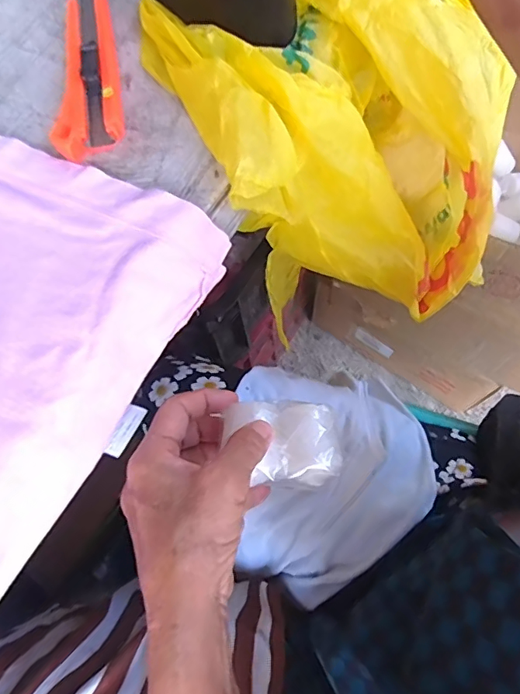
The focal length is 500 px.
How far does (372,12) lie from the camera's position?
1.092 ft

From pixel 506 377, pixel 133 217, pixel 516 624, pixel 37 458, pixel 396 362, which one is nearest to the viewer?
pixel 516 624

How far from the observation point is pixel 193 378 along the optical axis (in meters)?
0.423

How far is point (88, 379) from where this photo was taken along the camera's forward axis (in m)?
0.274

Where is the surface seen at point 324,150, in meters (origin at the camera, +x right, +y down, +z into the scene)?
(0.043, -0.130, 0.325)

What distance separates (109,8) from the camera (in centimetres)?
35.0

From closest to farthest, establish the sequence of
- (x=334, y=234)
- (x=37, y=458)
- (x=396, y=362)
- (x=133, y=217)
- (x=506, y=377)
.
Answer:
(x=37, y=458) → (x=133, y=217) → (x=334, y=234) → (x=506, y=377) → (x=396, y=362)

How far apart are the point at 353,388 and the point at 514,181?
0.446 m

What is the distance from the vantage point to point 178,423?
29.2cm

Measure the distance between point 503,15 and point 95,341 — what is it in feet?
0.886

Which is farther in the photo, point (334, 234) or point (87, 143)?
point (334, 234)

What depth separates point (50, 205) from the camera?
299 mm

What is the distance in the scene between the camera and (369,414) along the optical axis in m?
0.415

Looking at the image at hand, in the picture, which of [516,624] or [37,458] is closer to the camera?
[516,624]

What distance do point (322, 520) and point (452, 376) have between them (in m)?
0.547

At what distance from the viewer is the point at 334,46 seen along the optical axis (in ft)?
1.125

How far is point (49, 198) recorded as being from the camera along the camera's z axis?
30.0cm

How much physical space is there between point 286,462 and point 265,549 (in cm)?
16.4

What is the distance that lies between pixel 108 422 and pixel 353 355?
797 mm

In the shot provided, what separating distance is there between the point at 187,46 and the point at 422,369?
0.719 metres

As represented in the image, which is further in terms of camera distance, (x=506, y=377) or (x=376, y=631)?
(x=506, y=377)

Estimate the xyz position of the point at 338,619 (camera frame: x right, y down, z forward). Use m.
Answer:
(0.058, 0.199, 0.363)

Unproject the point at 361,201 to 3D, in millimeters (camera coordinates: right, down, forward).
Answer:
(74, -105, 354)
